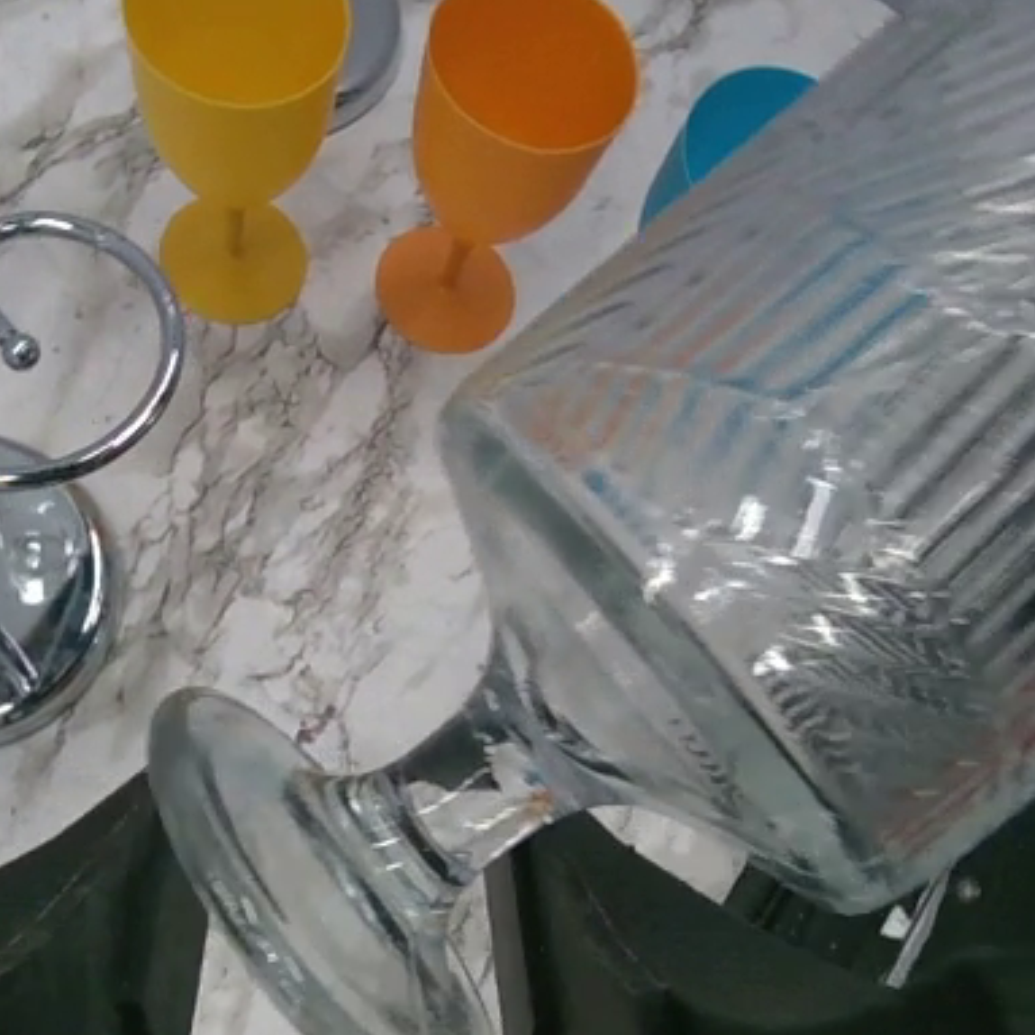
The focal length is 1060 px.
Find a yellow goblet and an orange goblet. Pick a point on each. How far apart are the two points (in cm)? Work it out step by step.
Yellow goblet: pixel (239, 63), depth ~ 42.6 cm
Orange goblet: pixel (528, 90), depth ~ 44.7 cm
Gap in the image plane ~ 12.0 cm
Depth gap = 44.7 - 42.6 = 2.1 cm
Distance = sqrt(gap in the image plane**2 + depth gap**2) = sqrt(12.0**2 + 2.1**2) = 12.2 cm
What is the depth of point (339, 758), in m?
0.496
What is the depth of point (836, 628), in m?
0.079
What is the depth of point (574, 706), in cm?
9.4
